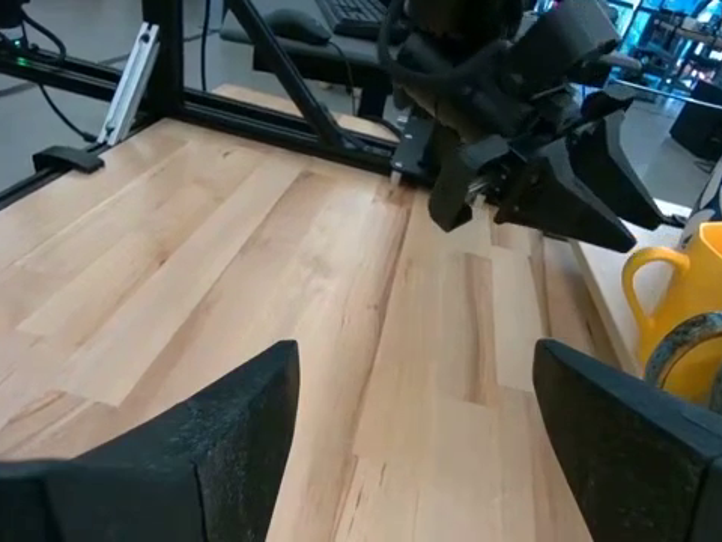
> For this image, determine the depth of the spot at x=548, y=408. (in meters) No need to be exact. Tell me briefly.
From the viewpoint of this photo, the spot at x=548, y=408 is 0.10m away.
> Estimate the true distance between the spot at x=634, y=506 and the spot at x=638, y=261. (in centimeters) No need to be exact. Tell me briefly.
The segment joining the spot at x=634, y=506 and the spot at x=638, y=261 has a length of 28cm.
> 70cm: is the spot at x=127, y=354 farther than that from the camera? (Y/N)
N
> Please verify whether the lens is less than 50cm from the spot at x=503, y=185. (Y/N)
Y
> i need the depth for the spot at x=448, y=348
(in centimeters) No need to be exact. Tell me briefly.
The z-distance from the camera to the spot at x=448, y=348 is 38cm.
